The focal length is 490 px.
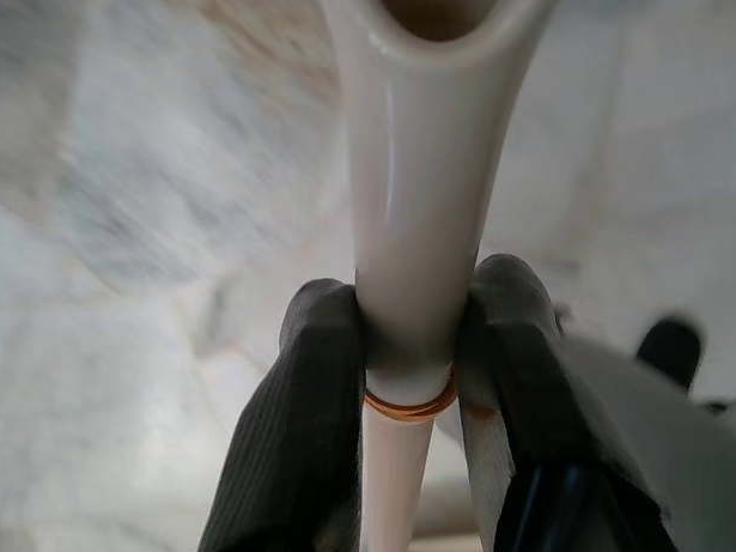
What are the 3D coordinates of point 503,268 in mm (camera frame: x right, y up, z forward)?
(28, 1, 99)

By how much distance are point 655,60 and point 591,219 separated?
192mm

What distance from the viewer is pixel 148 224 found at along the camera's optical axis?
1.954 feet

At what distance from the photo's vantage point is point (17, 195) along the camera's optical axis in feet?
1.930

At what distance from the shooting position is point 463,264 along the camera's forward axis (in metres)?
0.077

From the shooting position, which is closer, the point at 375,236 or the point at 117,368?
the point at 375,236

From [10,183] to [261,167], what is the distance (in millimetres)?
303

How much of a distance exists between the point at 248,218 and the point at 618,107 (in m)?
0.454

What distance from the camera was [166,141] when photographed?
0.574 metres

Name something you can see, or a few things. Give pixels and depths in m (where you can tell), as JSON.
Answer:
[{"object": "cream handle", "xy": [421, 170], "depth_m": 0.064}, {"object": "orange ring", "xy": [407, 412]}]

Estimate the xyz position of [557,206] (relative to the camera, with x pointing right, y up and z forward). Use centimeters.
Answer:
(22.5, 8.3, 57.6)

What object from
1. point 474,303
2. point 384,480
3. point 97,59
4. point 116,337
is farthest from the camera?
point 116,337

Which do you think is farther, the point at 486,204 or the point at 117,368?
the point at 117,368

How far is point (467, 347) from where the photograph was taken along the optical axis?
0.083 metres

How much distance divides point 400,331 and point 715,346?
67.1 cm

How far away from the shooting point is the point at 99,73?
0.560m

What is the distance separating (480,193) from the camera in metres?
0.069

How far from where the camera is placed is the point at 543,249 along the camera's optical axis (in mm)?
583
